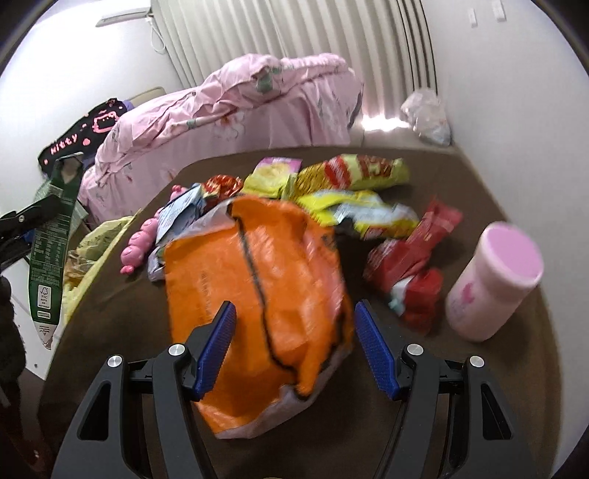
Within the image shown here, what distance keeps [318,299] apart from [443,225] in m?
0.127

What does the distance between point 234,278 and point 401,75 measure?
87.18 inches

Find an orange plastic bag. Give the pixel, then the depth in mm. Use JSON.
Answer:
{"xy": [258, 280], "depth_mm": 125}

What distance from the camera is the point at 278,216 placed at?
0.462 ft

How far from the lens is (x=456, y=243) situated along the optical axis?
174 mm

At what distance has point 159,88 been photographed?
1761 millimetres

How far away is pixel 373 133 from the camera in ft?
5.393

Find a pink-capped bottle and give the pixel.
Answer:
(493,284)

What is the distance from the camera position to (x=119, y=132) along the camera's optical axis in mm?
576

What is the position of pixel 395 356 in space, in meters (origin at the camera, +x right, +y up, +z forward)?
(0.037, -0.040, 0.071)

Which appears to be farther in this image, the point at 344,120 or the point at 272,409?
the point at 344,120

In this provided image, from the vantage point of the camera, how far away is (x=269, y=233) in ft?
0.461

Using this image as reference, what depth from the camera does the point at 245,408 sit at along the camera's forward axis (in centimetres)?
9.6

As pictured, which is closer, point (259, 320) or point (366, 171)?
point (259, 320)

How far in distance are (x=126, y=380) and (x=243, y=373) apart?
5.9 cm

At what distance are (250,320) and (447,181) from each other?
0.295 meters

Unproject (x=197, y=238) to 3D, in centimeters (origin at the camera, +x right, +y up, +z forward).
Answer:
(-7.3, 0.7, 15.8)

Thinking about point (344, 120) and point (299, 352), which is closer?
point (299, 352)

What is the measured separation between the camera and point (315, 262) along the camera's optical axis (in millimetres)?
125

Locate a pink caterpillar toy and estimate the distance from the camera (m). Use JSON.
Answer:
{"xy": [140, 240], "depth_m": 0.228}
